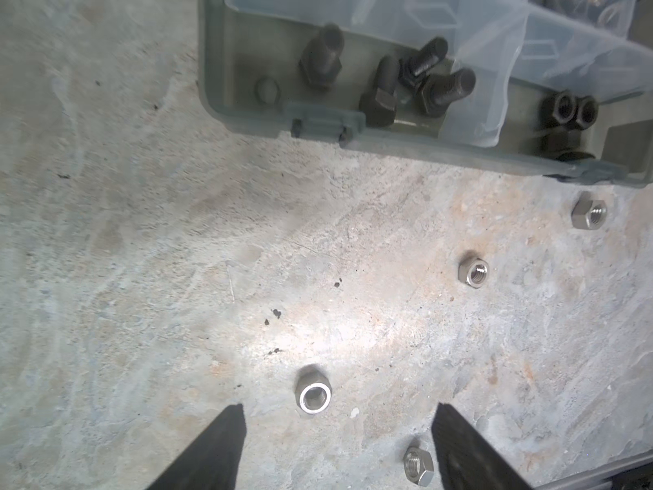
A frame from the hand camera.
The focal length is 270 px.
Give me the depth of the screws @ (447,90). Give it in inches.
Roughly 6.7 in from the viewpoint.

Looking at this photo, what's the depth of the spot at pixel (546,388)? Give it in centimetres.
26.4 cm.

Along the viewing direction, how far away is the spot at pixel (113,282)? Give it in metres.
About 0.165 m.

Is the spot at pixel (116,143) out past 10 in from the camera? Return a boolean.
false

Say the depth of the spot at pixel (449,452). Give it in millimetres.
It's 77 mm away.

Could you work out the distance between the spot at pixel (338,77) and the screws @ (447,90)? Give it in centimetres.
The distance is about 6.8 cm.

